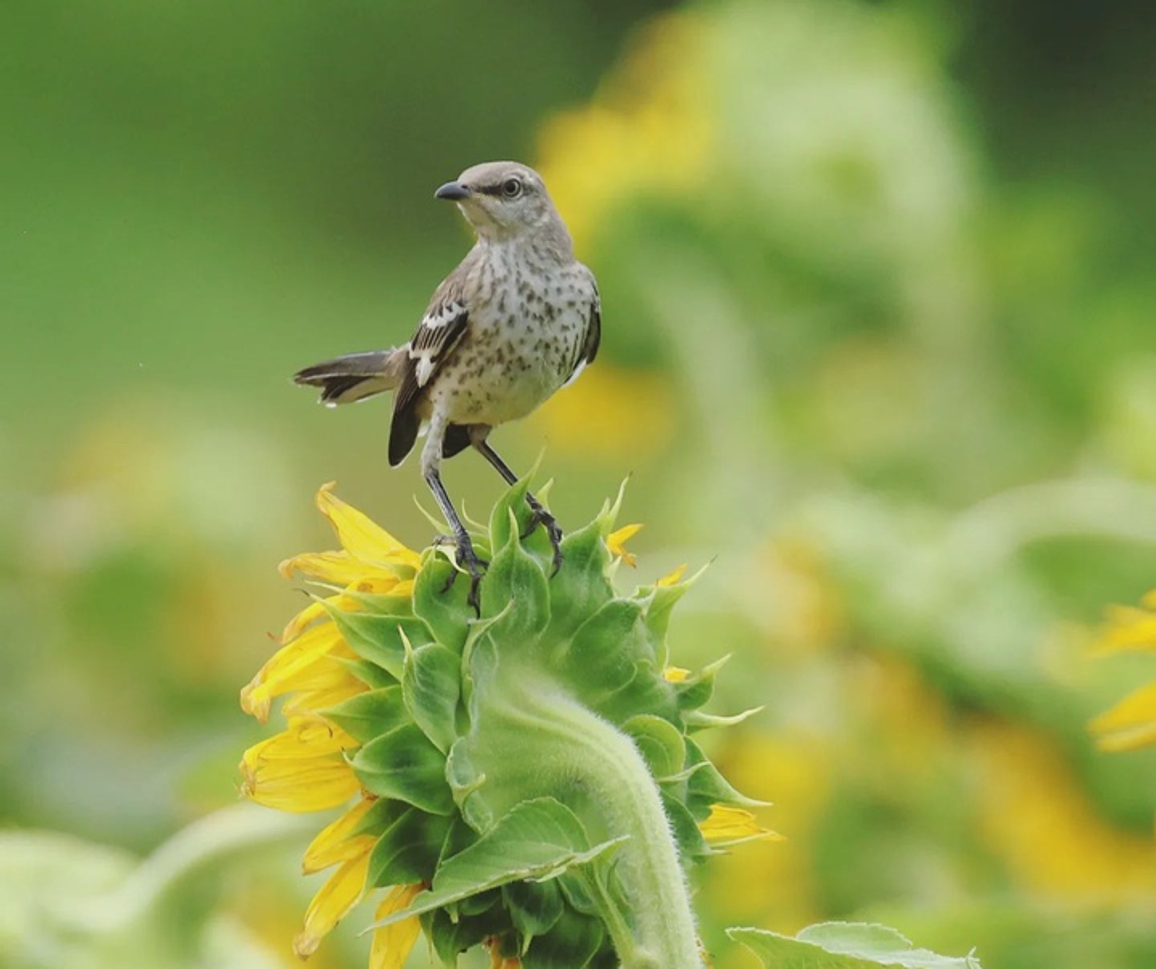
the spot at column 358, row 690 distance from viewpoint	968 mm
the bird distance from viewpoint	1123 mm
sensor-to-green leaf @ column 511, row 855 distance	901 mm
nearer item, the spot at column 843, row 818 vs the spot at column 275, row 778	The spot at column 275, row 778
